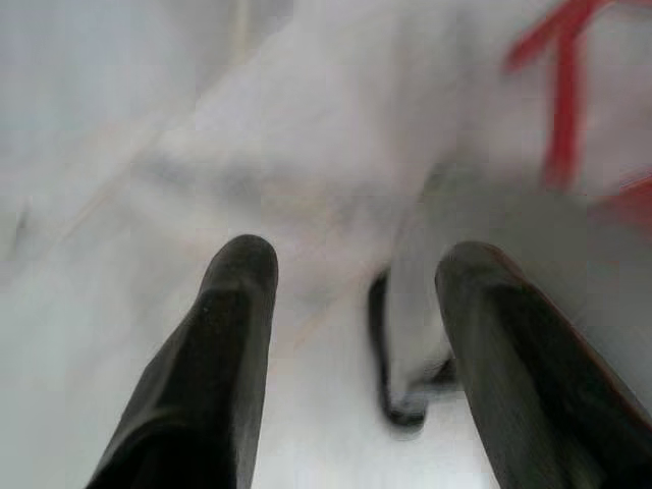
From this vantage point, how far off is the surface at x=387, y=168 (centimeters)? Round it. roughly 57 centimeters
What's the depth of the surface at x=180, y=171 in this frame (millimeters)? roughly 570 millimeters
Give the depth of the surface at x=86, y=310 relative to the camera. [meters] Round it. roughly 0.56 meters
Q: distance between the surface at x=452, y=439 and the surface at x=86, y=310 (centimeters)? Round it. roughly 52 centimeters
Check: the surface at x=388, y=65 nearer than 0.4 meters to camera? no
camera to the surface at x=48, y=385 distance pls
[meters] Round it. roughly 0.55 meters
